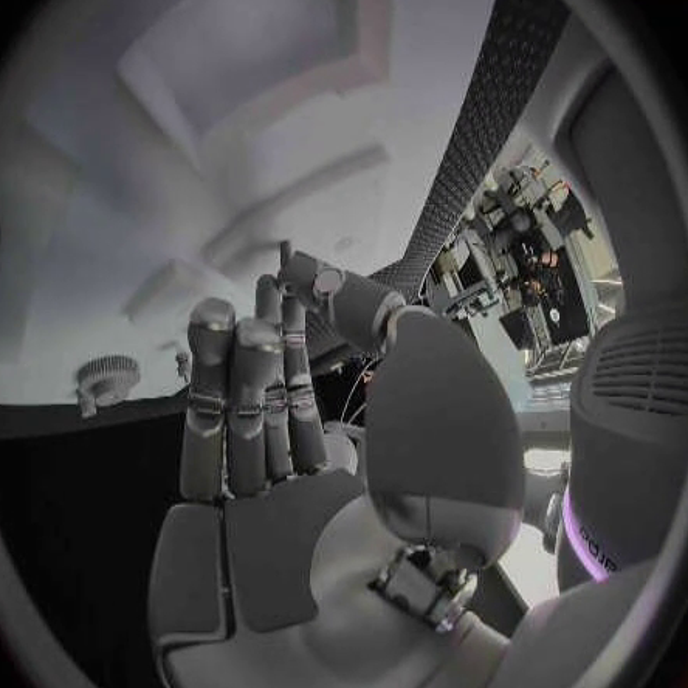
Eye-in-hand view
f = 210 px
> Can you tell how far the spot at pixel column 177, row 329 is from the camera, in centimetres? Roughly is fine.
14 centimetres or so.
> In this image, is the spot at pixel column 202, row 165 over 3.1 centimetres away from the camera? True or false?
True
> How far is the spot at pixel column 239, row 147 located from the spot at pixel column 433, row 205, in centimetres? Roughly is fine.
18 centimetres or so.
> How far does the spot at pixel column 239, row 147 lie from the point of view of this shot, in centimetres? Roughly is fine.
That's 6 centimetres.
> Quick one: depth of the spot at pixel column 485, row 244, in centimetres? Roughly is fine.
Roughly 198 centimetres.
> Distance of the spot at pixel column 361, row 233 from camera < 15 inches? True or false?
True
